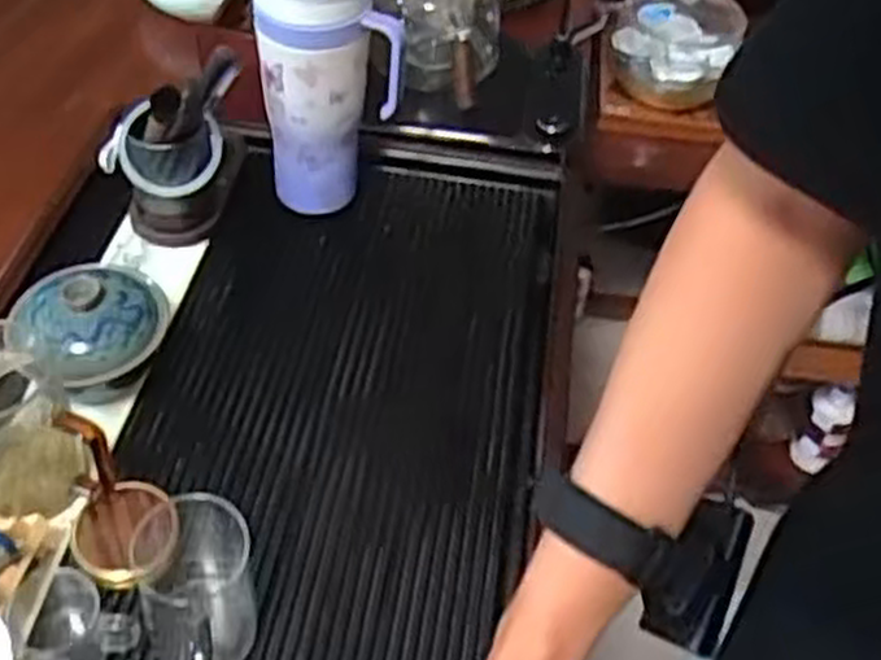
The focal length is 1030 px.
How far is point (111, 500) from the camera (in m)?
0.65
